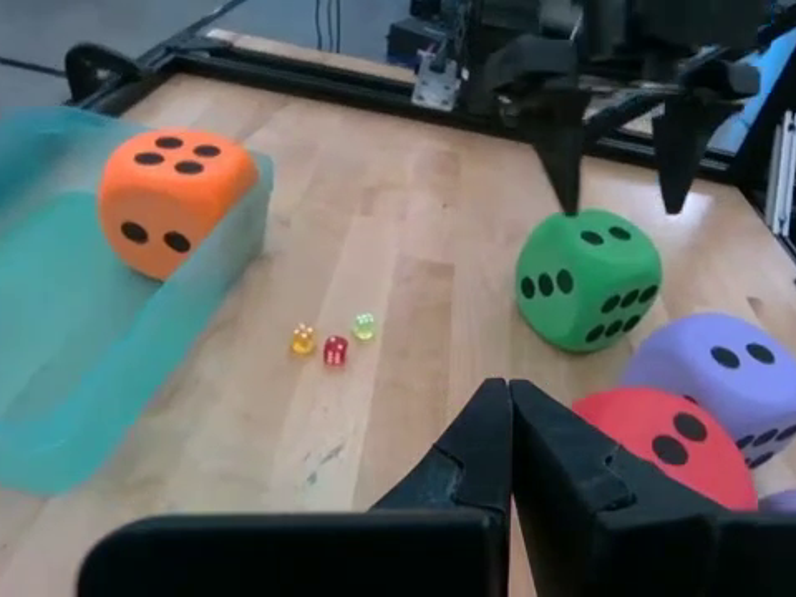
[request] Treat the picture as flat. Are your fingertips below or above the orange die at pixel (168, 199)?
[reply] Below
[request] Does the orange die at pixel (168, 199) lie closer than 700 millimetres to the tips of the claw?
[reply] Yes
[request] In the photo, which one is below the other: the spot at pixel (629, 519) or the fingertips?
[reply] The spot at pixel (629, 519)
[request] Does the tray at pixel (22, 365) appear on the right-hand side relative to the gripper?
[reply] No
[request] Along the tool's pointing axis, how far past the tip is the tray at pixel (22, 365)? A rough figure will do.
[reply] About 17 centimetres
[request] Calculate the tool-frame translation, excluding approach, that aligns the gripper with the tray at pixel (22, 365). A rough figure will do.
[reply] 25 centimetres to the left; 8 centimetres down
